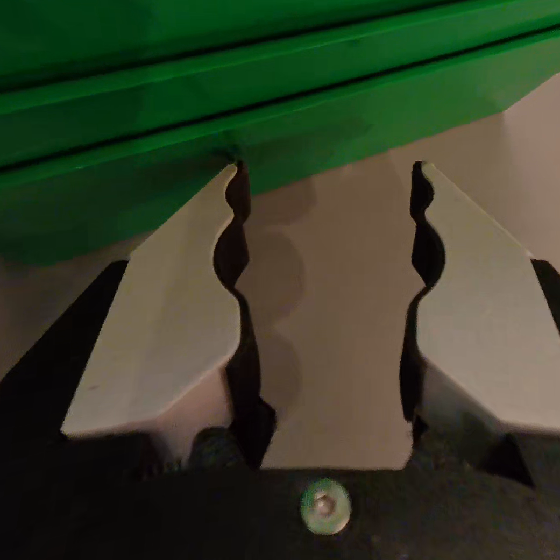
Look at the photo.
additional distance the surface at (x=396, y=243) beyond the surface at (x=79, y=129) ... 11.9 cm.
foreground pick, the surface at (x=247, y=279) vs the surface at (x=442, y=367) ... The surface at (x=442, y=367).
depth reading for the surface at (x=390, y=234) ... 22.0 cm.
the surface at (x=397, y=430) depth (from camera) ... 20.4 cm.
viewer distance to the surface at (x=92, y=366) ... 7.6 cm.
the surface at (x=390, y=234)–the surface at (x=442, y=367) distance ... 15.8 cm.
